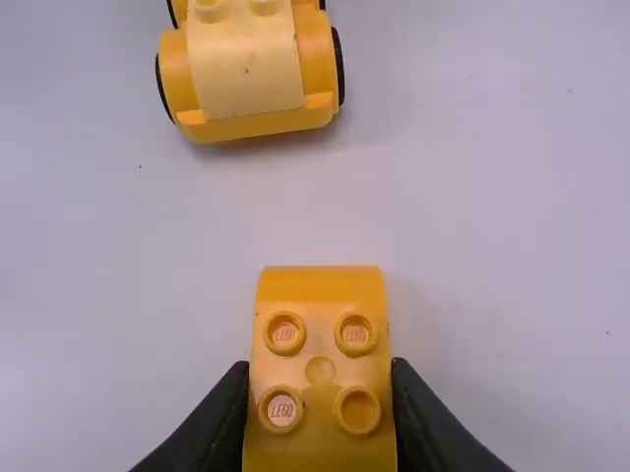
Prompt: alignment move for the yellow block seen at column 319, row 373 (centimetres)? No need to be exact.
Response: 0cm right and 1cm up, roughly.

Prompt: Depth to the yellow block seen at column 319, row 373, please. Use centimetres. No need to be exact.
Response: Approximately 8cm.

